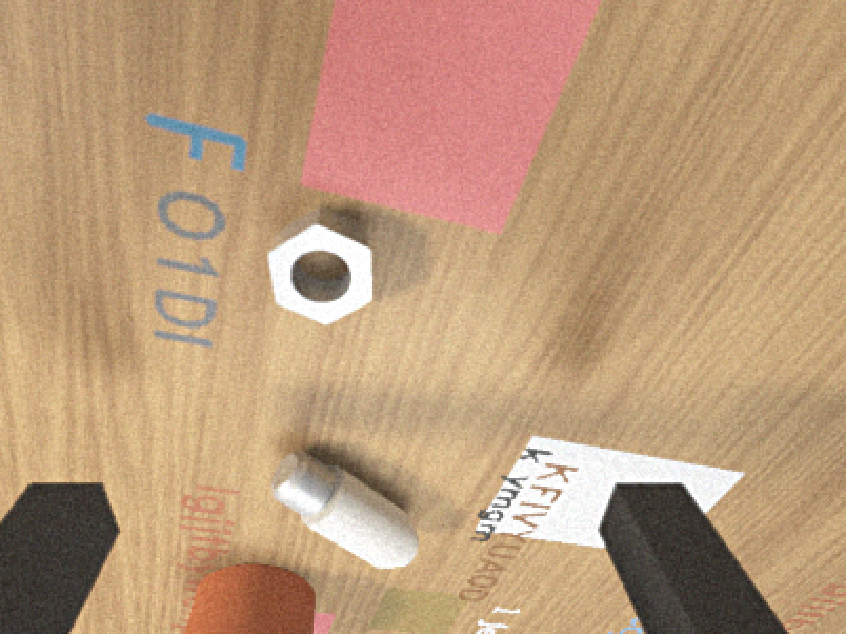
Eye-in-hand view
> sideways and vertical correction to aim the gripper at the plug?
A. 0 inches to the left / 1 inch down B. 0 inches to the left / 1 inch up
A
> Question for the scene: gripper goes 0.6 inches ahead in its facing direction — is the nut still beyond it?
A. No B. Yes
B
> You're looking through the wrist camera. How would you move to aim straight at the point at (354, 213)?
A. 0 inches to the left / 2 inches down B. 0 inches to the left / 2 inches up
B
